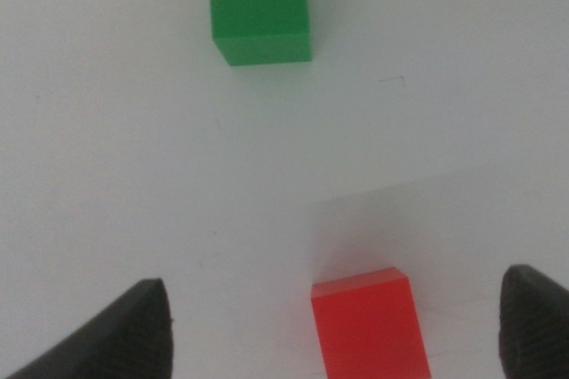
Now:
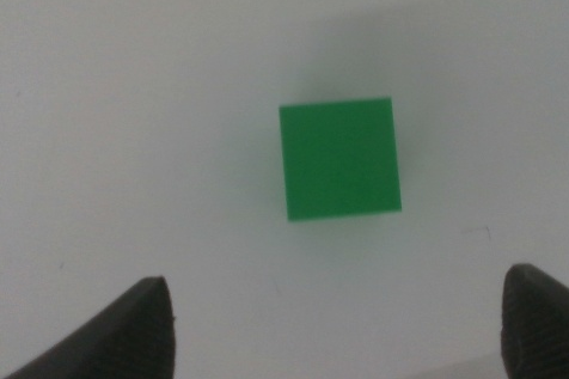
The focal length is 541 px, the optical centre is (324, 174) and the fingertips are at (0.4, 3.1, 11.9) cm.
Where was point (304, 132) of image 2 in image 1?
out of view
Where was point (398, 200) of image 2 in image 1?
[308, 30]
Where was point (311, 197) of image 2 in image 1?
[231, 18]
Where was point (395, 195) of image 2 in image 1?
[304, 24]
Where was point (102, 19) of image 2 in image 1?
out of view
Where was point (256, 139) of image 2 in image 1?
out of view
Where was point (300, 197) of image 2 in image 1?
[222, 17]
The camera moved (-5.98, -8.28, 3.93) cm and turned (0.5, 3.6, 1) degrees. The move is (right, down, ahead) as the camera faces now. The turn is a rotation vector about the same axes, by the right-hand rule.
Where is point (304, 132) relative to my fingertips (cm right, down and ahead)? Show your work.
Same point in image 1: out of view, so can't triangulate
Estimated depth ≈ 22.2 cm
Right of the camera = (x - centre x) · depth / focal length = (304 - 324) · 22.2 / 541 = -0.8 cm
Down from the camera = (y - centre y) · depth / focal length = (132 - 174) · 22.2 / 541 = -1.7 cm
Offset = (right, down, depth) - fingertips = (-0.8, -1.7, 22.2) - (0.4, 3.1, 11.9) = (-1.2, -4.8, 10.3) cm
If I closed now, would that point be between the fingertips? no
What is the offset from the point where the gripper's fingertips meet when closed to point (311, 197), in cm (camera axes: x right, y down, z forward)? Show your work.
Same point in image 1: (231, 18)
Lens distortion: small
Without the rotation = (231, 18) rotated by (-0.5, -3.6, -1) degrees = (193, 23)
Shift in y = 23 - 197 = -174 px
Pixels from centre = 23 - 174 = -151 px
Depth = (focal length · move down - pixels from centre · move ahead) / shift = (541 · (-8.28) - (-151) · 3.93) / (-174) = (-4479.48 - (-593.43)) / (-174) = -3886.05 / (-174) = 22.3 cm
Right of the camera = (x - centre x) · depth / focal length = (311 - 324) · 22.3 / 541 = -0.5 cm
Down from the camera = (y - centre y) · depth / focal length = (197 - 174) · 22.3 / 541 = 0.9 cm
Offset = (right, down, depth) - fingertips = (-0.5, 0.9, 22.3) - (0.4, 3.1, 11.9) = (-0.9, -2.2, 10.4) cm
If I closed now, would that point be between the fingertips? no
